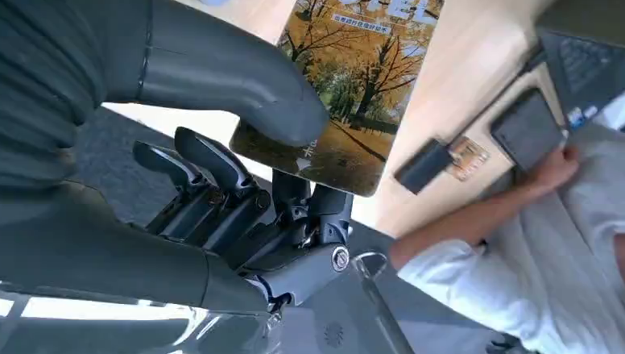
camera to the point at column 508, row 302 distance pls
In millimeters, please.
482 millimeters.
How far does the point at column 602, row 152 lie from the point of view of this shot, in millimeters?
545 millimeters.
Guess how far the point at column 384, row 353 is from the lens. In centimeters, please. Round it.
129 centimeters.
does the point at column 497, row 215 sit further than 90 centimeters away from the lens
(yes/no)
No.
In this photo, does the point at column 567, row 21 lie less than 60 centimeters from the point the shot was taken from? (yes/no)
Yes.
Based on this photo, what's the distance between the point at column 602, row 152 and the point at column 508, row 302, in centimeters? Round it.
29 centimeters.
